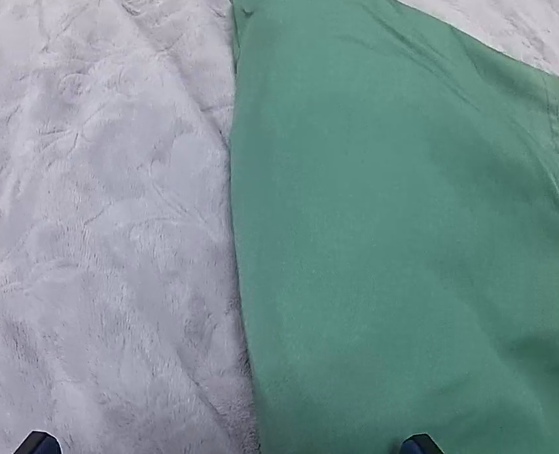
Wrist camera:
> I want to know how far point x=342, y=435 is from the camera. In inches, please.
Depth: 4.5 inches.
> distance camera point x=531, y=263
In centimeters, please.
It's about 16.2 centimeters away.
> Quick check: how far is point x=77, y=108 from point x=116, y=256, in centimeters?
Close to 10.4 centimeters.
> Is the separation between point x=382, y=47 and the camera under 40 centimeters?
yes
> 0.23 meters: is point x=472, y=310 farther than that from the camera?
no
